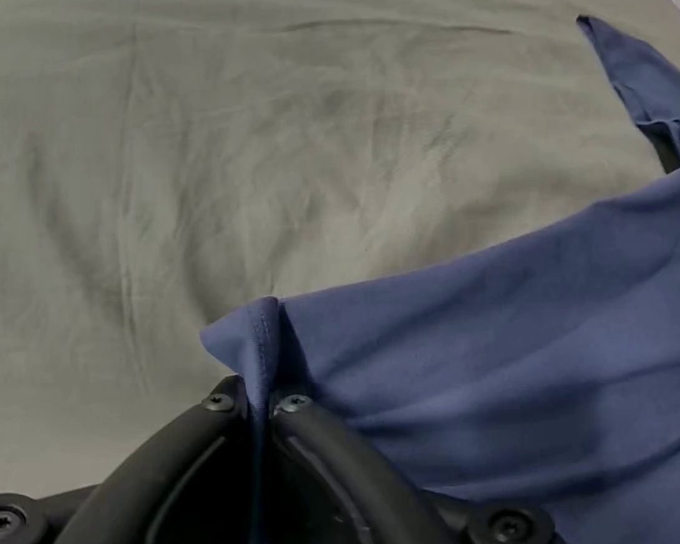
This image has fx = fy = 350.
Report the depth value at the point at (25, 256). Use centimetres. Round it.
10 centimetres or so.
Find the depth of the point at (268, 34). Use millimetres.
142 millimetres.
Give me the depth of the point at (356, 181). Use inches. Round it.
It's about 5 inches away.
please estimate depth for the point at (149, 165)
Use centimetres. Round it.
Its depth is about 11 centimetres.
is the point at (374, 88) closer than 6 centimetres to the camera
no
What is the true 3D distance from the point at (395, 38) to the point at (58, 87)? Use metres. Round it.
It's about 0.18 metres.
